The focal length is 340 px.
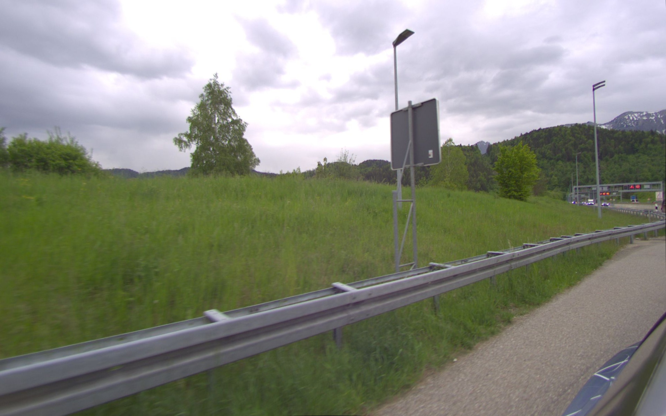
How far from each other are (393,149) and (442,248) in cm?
310

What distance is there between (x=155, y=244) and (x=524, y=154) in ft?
125

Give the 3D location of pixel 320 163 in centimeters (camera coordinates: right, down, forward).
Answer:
(-72, -335, 2982)

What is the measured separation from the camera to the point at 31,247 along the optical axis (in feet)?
13.1

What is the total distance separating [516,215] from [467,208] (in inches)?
101

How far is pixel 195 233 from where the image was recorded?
17.4 feet

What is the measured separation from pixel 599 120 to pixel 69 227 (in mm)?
33895

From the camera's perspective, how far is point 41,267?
3815mm

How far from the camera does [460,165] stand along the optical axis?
45.4 metres

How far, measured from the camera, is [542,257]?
276 inches

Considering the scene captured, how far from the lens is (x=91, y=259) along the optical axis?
3.61 m

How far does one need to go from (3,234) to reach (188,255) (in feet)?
7.51

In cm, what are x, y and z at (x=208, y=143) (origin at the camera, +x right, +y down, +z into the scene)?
(-1090, -527, 3128)

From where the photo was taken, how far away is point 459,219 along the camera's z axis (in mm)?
13380

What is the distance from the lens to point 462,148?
4592cm

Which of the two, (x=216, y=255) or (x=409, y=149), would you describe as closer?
(x=216, y=255)

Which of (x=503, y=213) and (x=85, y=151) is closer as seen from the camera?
(x=85, y=151)

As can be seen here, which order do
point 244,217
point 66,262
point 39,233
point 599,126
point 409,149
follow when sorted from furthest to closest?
1. point 599,126
2. point 244,217
3. point 409,149
4. point 39,233
5. point 66,262

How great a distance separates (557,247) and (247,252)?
689 centimetres

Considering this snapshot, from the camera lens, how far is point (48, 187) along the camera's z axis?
918 cm

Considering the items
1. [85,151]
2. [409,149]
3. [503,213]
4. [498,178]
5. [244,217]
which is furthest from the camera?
[498,178]

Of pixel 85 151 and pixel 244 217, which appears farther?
pixel 85 151

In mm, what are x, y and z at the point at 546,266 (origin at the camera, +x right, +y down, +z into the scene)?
(4710, 1303, 7453)
